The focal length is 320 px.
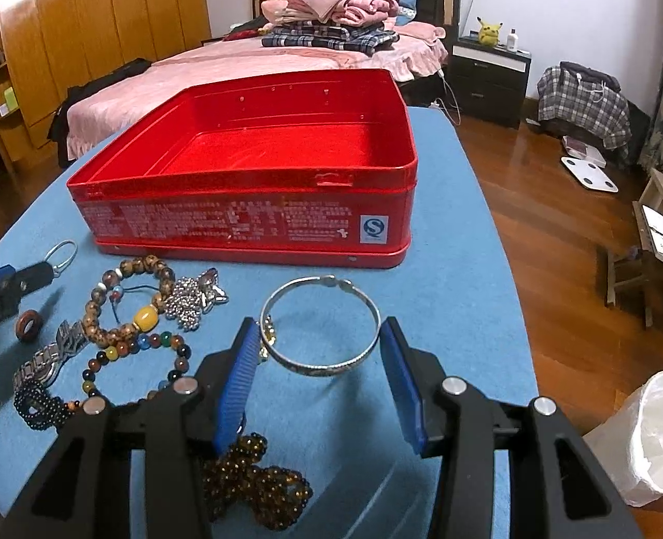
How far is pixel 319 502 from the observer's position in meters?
0.108

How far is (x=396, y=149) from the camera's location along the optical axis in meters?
0.232

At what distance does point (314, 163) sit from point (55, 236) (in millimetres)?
291

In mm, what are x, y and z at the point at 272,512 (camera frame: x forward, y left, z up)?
(99, 22, -98)

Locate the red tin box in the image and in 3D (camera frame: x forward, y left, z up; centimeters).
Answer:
[242, 215], at (17.4, 5.1, 3.0)

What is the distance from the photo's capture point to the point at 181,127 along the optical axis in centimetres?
32.7

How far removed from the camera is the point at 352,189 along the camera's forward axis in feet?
0.510

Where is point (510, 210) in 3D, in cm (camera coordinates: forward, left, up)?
(105.4, -68.0, 21.3)

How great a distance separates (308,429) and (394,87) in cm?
27.6

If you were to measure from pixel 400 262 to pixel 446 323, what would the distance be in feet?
0.166

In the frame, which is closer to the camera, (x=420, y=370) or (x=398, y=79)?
(x=420, y=370)

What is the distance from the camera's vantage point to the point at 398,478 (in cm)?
11.4

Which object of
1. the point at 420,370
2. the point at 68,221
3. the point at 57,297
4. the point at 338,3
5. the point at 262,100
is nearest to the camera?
the point at 420,370

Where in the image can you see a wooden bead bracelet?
(128, 298)

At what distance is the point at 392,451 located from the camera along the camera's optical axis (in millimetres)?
123

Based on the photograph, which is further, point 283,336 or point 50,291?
point 50,291

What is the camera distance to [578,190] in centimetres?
114.5

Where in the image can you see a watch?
[46,359]

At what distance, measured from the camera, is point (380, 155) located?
0.290 meters

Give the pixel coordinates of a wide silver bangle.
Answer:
[322,323]

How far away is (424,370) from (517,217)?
3.837ft
